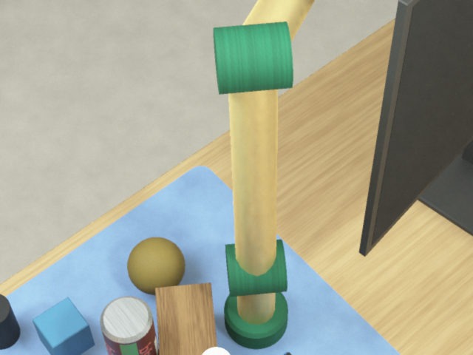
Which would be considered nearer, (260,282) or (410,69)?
(410,69)

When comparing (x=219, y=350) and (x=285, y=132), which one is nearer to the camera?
(x=219, y=350)

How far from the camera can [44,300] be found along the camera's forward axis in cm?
119.7

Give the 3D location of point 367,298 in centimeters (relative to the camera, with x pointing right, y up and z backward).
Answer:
(15.2, -14.0, -119.2)

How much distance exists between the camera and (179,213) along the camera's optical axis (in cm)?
126.3

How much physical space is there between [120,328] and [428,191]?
0.443 m

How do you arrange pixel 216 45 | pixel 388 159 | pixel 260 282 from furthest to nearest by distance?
pixel 260 282
pixel 388 159
pixel 216 45

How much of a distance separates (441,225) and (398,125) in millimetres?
382

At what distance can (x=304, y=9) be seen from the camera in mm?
870

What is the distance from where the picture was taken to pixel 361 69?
139.0cm

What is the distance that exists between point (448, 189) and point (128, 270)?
403 millimetres

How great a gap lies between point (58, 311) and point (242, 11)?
4.677ft

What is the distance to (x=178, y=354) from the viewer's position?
1.072 meters

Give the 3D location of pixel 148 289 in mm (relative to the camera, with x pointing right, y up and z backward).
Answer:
(-99, -126, -1161)

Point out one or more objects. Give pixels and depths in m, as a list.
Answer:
- block (63, 330): 1.117 m

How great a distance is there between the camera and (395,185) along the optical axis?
0.992m

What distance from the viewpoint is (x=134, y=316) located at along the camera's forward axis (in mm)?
1034

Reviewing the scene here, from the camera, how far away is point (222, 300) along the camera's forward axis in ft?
3.915
